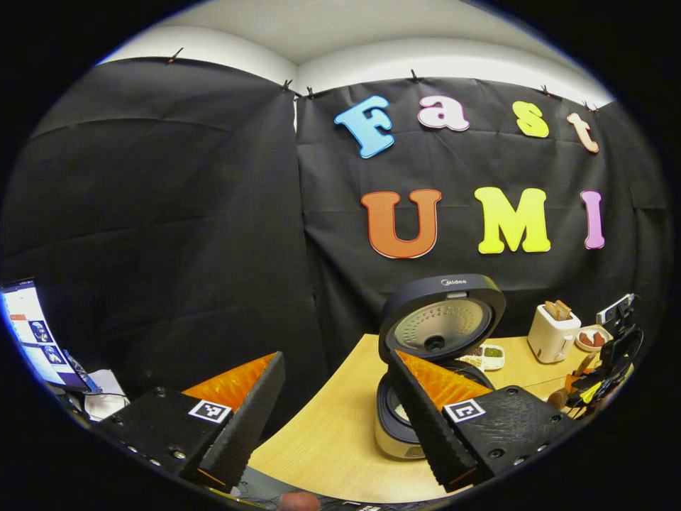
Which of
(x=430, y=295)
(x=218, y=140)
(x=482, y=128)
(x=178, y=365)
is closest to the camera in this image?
(x=430, y=295)

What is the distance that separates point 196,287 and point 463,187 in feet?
3.313

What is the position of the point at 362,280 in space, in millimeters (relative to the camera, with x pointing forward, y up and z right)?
(892, -114, 89)

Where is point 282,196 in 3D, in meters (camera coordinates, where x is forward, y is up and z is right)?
(0.836, 0.259, -0.226)

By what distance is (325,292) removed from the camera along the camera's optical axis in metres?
0.961

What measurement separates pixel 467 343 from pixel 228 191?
0.801m

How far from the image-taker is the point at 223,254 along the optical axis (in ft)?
2.096

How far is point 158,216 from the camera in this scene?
0.462m

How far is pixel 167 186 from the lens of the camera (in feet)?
1.551

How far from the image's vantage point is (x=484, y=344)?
611mm

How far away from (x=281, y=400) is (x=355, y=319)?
0.534 m

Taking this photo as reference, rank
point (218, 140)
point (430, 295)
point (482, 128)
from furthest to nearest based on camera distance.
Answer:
1. point (482, 128)
2. point (218, 140)
3. point (430, 295)

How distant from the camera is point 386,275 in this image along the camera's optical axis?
0.868 meters

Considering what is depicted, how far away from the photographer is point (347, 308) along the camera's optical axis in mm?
944

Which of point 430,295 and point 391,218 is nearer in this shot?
point 430,295

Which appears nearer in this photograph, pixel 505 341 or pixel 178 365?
pixel 178 365

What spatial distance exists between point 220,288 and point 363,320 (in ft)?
1.946

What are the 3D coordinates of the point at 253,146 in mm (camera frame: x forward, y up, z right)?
(707, 458, -324)

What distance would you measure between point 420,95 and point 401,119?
195 millimetres

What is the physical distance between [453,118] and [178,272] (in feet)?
3.911

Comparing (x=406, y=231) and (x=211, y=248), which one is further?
(x=406, y=231)

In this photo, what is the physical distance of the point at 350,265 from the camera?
0.900m

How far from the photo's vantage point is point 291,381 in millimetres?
812
